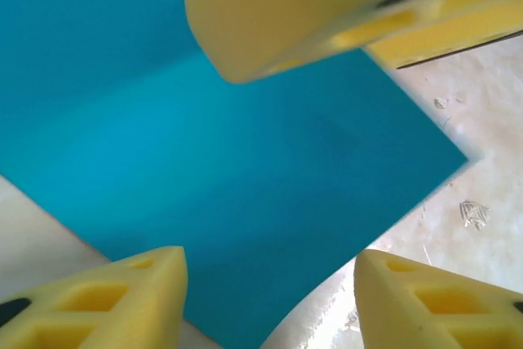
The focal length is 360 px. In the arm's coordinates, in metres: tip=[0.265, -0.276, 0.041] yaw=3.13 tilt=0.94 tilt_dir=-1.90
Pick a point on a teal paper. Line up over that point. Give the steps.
Teal paper: pixel (105, 47)
Spot straight below the gripper: (241, 270)
Error right in the picture ≈ -0.054 m
Error up in the picture ≈ 0.072 m
Picture right, in the arm's axes = (cos(yaw), sin(yaw)) = (cos(3.13), sin(3.13)) = (-1.000, 0.012)
Picture up, in the arm's axes = (-sin(yaw), cos(yaw)) = (-0.012, -1.000)
Move = error right · picture right + error up · picture up = -0.054 · (-1.000, 0.012) + 0.072 · (-0.012, -1.000) = (0.053, -0.073) m
New position = tip + move = (0.265, -0.276) + (0.053, -0.073) = (0.318, -0.349) m
Distance to move = √(0.053² + (-0.073)²) = 0.090 m
Lined up before the move (within 0.02 m)? 0.090 ≥ 0.02, so no
